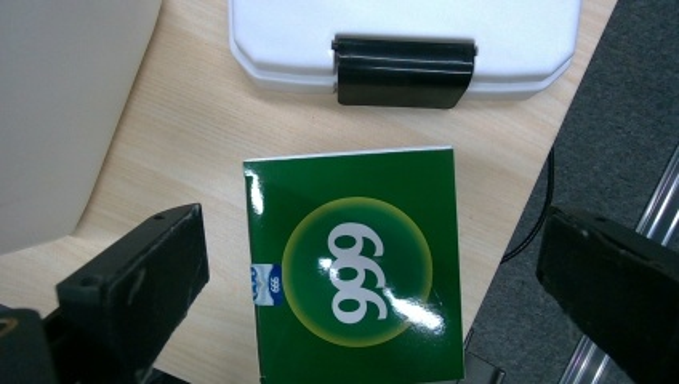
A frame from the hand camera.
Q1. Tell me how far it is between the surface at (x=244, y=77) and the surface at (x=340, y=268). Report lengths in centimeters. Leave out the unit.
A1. 12.9

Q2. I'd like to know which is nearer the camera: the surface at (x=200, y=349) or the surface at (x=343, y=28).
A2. surface at (x=343, y=28)

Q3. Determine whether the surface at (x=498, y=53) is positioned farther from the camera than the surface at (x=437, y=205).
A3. Yes.

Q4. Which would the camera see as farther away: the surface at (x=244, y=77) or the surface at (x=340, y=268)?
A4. surface at (x=244, y=77)

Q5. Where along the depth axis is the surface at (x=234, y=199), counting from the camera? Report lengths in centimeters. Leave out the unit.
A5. 19.9

